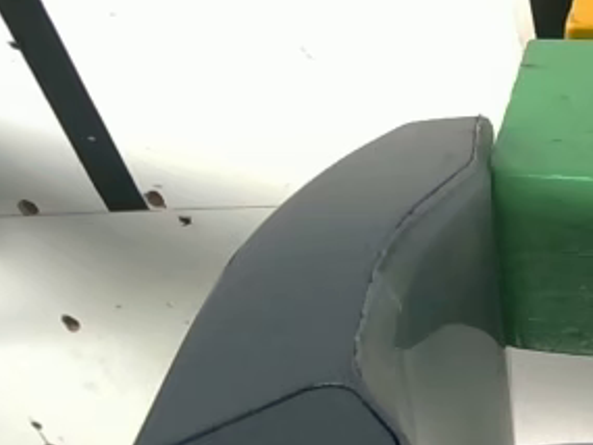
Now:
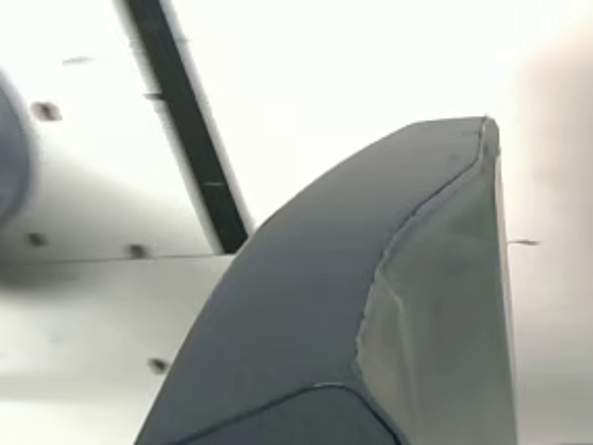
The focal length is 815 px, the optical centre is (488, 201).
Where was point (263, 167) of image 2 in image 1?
[138, 120]
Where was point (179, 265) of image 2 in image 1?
[75, 221]
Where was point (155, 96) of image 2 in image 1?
[14, 44]
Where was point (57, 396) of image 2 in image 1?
out of view
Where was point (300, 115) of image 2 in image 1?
[167, 65]
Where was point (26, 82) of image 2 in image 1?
out of view
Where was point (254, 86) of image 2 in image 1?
[116, 33]
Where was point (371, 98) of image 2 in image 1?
[238, 46]
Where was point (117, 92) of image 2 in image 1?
out of view
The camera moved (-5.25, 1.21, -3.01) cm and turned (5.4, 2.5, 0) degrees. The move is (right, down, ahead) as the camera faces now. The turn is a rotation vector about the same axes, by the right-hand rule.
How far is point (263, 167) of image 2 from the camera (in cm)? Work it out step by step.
In image 1: (138, 120)
Lens distortion: small
Corrected for the turn = (138, 120) rotated by (-5.4, -2.5, 0) degrees = (97, 196)
Shift in x = 97 - 263 = -166 px
Pixels from centre = 97 - 488 = -391 px
Depth = (focal length × move right - pixels from centre × move ahead) / shift = (815 × (-5.25) - (-391) × (-3.01)) / (-166) = (-4278.75 - 1176.91) / (-166) = -5455.66 / (-166) = 32.9 cm
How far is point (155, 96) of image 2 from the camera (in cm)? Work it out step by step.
In image 1: (14, 44)
Lens distortion: small
Corrected for the turn = (14, 44) rotated by (-5.4, -2.5, 0) degrees = (-28, 119)
Shift in x = -28 - 155 = -183 px
Pixels from centre = -28 - 488 = -516 px
Depth = (focal length × move right - pixels from centre × move ahead) / shift = (815 × (-5.25) - (-516) × (-3.01)) / (-183) = (-4278.75 - 1553.16) / (-183) = -5831.91 / (-183) = 31.9 cm
